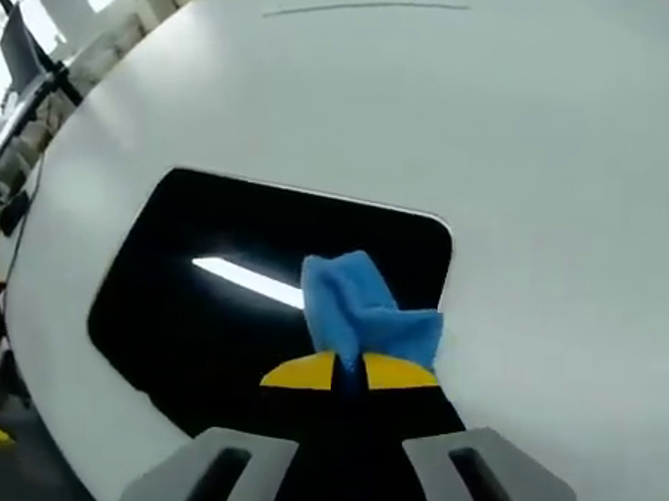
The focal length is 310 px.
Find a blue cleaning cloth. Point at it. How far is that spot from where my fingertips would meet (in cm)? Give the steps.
Where the fingertips would meet: pixel (360, 340), depth ~ 12.8 cm
Blue cleaning cloth: pixel (353, 316), depth ~ 11.3 cm
Ahead = object depth - fingertip depth = 11.3 - 12.8 = -1.5 cm
Right of the fingertips ~ -0.4 cm
Down from the fingertips ~ -1.7 cm
Distance = sqrt(ahead**2 + right**2 + down**2) = sqrt((-1.5)**2 + (-0.4)**2 + (-1.7)**2) = 2.3 cm
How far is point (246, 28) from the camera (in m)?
0.39
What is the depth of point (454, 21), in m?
0.27
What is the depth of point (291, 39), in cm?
32.4
